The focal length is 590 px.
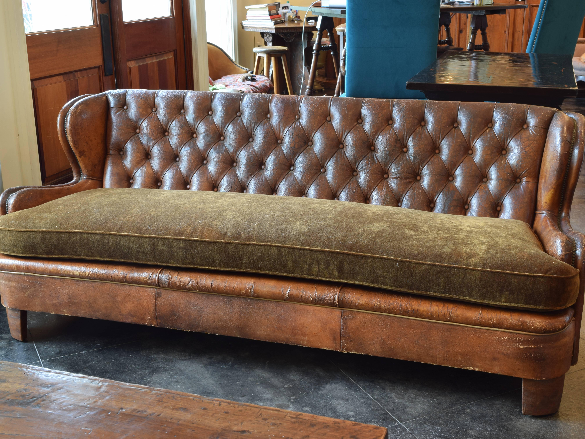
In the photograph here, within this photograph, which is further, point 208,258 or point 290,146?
point 290,146

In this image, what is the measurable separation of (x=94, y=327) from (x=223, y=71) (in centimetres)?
346

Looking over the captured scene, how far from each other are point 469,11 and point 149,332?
3756mm

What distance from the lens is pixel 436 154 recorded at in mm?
2089

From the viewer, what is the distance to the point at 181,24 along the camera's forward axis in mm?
4294

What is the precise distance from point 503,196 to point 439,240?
0.47m

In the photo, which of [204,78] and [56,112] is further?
[204,78]

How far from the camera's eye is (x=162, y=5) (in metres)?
4.04

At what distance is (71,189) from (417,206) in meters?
1.31

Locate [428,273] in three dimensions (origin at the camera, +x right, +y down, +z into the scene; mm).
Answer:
(370, 148, 1599)

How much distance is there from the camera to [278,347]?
1992 mm

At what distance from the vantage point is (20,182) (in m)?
2.65

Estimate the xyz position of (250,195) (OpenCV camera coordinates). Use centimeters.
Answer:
(-15, -9, 211)

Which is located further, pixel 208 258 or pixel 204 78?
pixel 204 78

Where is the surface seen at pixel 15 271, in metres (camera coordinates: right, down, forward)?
(-0.92, 0.17, 1.97)

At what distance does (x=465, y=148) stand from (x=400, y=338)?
30.1 inches

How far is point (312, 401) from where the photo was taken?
169cm

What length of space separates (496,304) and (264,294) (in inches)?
26.0

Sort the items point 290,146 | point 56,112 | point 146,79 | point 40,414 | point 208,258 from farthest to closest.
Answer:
point 146,79 → point 56,112 → point 290,146 → point 208,258 → point 40,414

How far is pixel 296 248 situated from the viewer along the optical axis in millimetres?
1710

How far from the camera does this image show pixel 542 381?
5.23ft

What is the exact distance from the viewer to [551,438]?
152cm

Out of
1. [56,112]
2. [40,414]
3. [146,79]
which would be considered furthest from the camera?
[146,79]
